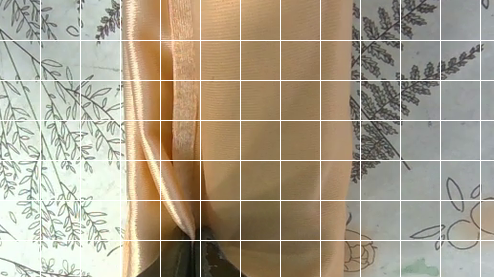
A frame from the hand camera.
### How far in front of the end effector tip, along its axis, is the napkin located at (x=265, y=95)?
0.9 centimeters from the fingertips.

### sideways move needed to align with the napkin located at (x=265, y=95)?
My estimate is 2.0 centimeters to the right.

